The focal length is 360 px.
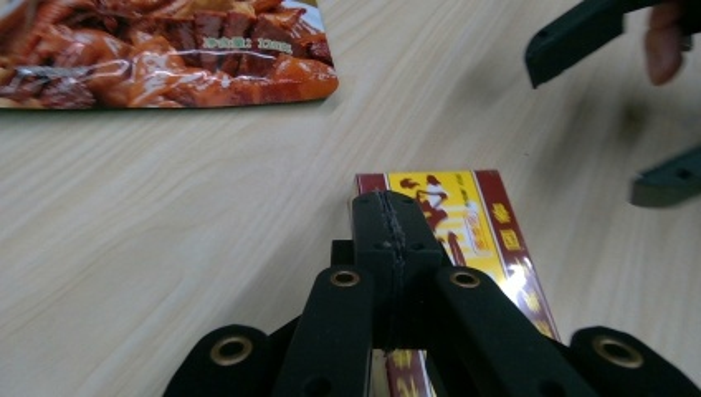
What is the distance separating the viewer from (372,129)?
6.83 inches

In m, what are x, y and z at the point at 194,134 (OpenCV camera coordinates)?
(-0.069, -0.028, 0.159)

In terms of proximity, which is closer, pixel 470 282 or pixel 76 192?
pixel 470 282

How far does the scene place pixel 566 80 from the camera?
0.691ft

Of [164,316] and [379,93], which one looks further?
[379,93]

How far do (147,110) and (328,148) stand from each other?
8.3cm

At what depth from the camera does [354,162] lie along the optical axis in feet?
0.536

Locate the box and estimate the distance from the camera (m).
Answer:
(486, 232), 0.129 m

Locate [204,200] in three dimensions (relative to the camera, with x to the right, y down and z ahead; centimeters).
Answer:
(-5.9, 0.1, 14.5)

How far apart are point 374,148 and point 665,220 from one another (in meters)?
0.144

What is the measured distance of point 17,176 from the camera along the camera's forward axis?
5.49 inches

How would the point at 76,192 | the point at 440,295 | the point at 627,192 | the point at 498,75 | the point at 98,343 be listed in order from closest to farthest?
the point at 440,295
the point at 98,343
the point at 76,192
the point at 627,192
the point at 498,75

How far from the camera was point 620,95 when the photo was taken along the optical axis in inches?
8.32

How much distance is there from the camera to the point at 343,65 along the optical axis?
7.55 inches

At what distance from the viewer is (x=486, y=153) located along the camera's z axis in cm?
17.6

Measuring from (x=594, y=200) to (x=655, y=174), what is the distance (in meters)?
0.066

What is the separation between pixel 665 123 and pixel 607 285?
0.120 metres

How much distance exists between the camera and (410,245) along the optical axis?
0.079 metres
